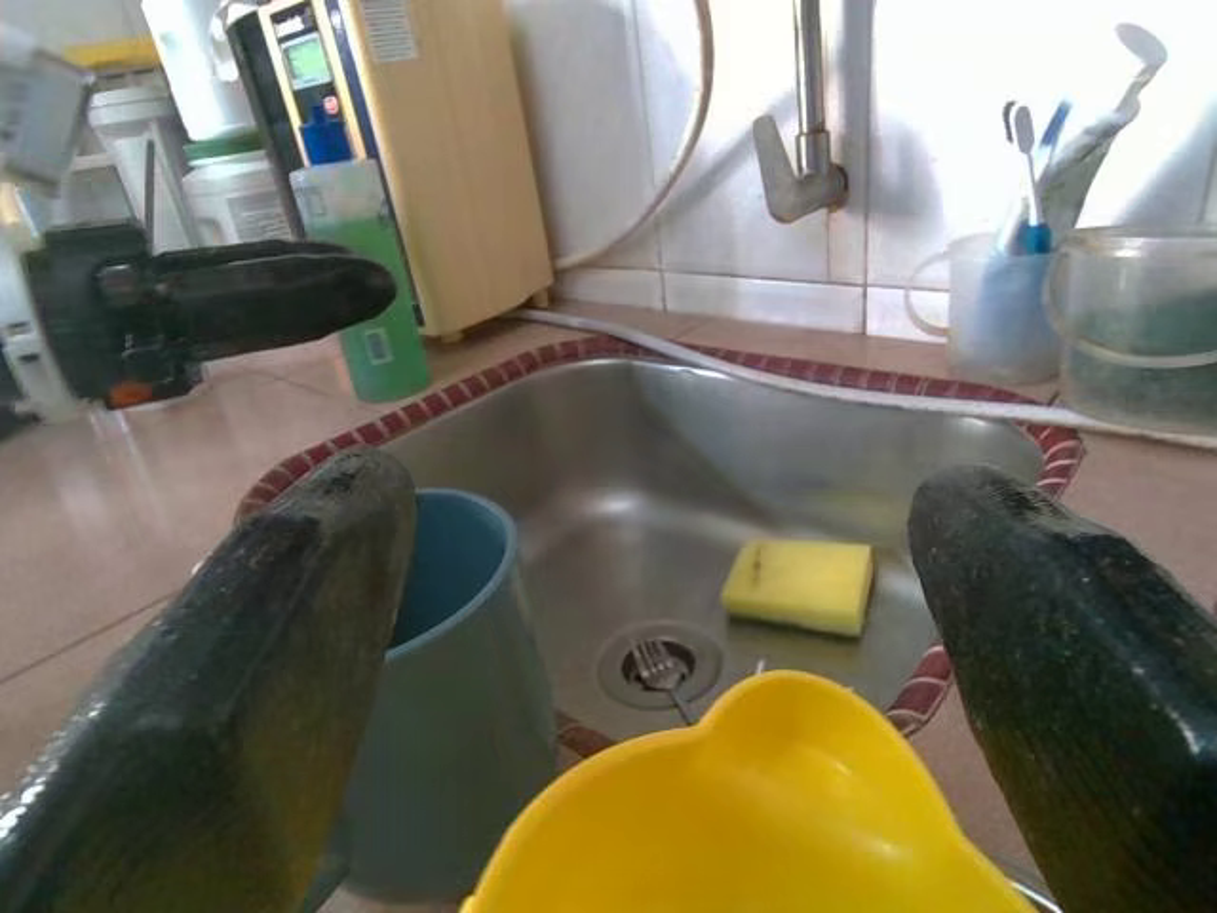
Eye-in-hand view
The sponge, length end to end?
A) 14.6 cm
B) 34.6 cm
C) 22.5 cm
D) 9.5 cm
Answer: D
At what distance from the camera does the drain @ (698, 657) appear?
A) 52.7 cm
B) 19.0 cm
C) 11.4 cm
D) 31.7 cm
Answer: A
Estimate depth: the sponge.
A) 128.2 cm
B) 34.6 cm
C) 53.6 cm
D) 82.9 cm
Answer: C
